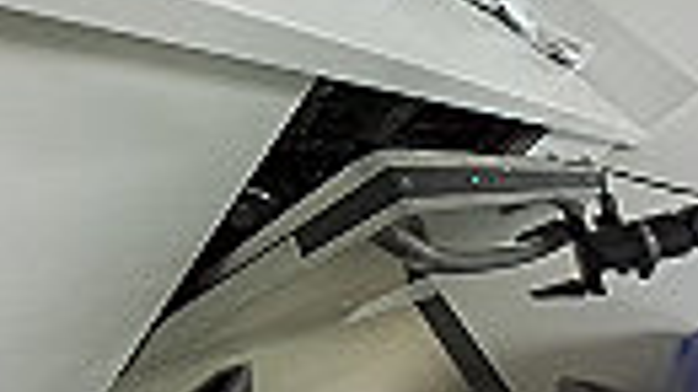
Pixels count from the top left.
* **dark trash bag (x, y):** Can't see any dark trash bag
